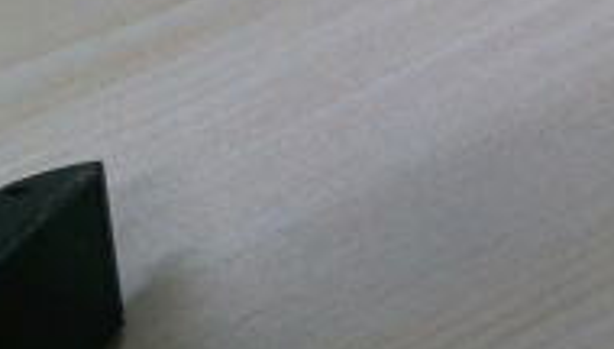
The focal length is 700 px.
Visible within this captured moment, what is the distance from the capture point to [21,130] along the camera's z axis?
118 millimetres

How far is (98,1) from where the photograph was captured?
0.415ft

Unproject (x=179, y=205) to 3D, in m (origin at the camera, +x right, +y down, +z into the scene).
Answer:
(-0.019, 0.005, 0.109)

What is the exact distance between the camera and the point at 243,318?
101 millimetres

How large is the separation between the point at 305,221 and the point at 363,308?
1.6 cm

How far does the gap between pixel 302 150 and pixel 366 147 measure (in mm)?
10

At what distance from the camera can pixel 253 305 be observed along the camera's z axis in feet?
0.332

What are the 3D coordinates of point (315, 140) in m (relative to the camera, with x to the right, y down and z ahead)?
(0.002, -0.005, 0.110)

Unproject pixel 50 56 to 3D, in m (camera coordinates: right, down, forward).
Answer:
(-0.042, -0.020, 0.123)

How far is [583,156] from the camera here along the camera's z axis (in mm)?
103

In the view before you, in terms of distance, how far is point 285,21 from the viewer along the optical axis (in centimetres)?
12.0

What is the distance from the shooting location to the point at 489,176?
4.08 inches

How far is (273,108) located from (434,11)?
0.032 m

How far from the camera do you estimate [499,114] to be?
108mm

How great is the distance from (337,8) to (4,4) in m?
0.058

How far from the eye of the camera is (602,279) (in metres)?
0.095

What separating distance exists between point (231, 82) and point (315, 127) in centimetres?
1.6
